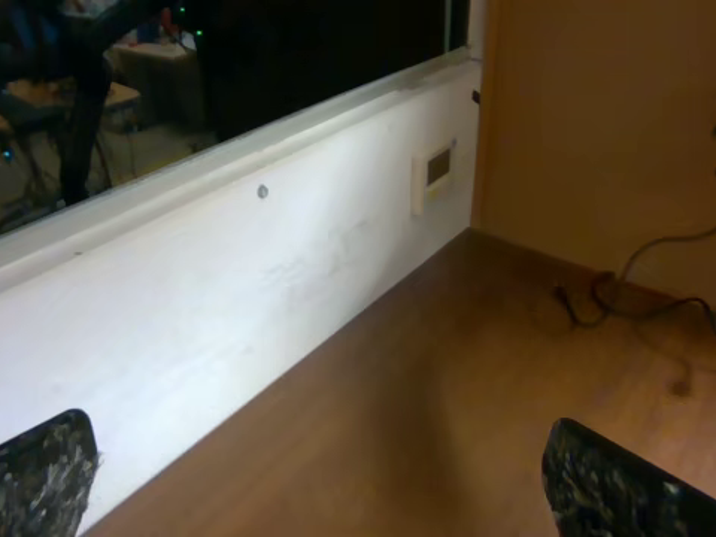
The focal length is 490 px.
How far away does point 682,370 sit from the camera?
79.2 centimetres

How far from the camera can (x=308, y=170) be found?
0.69 metres

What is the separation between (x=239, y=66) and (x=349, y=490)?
1.871 feet

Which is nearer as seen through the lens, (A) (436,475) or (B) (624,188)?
(A) (436,475)

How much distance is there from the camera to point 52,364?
49.4 centimetres

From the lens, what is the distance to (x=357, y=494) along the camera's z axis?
640 millimetres

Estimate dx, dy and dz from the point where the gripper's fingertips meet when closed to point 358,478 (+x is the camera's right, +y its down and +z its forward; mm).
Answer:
(7, 251, 562)

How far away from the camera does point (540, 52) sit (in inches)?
35.04

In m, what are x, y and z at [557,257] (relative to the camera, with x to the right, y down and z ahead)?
(0.424, -0.024, 1.063)

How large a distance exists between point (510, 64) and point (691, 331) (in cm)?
57.7

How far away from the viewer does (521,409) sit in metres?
0.74

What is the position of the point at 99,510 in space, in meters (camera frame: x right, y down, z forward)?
(-0.340, 0.318, 0.610)

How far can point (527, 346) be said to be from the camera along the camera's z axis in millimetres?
850

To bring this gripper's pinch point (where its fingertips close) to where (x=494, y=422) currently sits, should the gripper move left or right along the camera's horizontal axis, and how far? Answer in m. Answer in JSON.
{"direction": "right", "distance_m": 0.206}

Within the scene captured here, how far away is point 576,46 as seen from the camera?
84.8 centimetres

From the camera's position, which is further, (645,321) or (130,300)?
(645,321)

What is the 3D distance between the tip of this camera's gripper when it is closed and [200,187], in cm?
52.8

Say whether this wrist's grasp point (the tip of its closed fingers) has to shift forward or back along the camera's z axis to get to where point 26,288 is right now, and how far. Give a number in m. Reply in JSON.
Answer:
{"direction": "forward", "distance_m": 0.353}

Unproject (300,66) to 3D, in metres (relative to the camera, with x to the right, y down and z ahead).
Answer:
(-0.082, -0.286, 0.681)

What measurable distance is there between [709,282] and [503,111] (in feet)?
1.59

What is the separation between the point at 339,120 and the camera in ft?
2.36

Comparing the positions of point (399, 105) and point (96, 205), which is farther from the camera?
point (399, 105)

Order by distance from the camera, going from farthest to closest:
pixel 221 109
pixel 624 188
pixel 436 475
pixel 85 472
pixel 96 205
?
pixel 624 188
pixel 436 475
pixel 221 109
pixel 96 205
pixel 85 472

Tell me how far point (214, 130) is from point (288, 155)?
0.10 m

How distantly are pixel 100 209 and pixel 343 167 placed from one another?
36.0 centimetres

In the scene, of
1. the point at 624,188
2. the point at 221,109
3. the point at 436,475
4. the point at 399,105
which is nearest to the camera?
the point at 221,109

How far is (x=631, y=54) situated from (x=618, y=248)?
0.35m
